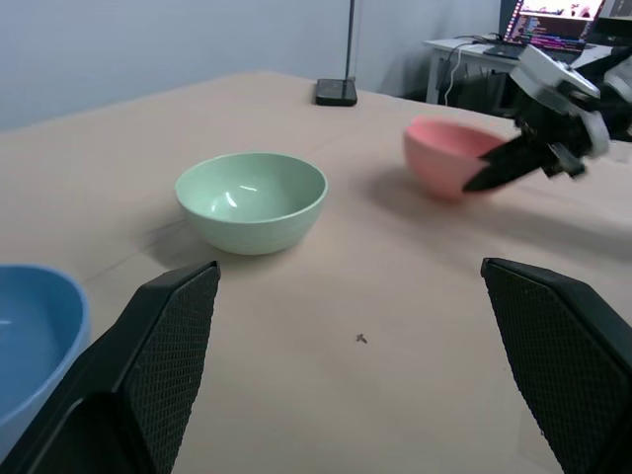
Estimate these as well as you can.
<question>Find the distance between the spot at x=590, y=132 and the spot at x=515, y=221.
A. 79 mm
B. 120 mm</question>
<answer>B</answer>
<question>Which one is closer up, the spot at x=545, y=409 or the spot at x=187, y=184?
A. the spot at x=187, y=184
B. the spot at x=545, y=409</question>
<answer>B</answer>
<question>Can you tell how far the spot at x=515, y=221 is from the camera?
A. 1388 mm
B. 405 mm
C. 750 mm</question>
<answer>B</answer>
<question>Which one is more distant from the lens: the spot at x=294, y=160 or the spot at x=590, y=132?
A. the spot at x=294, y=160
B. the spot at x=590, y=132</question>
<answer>A</answer>
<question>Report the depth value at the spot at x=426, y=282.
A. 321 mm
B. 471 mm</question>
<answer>A</answer>
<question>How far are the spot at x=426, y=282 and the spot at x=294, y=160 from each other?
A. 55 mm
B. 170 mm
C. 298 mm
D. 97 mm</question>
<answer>B</answer>
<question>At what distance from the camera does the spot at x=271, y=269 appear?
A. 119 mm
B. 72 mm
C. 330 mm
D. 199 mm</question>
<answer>C</answer>
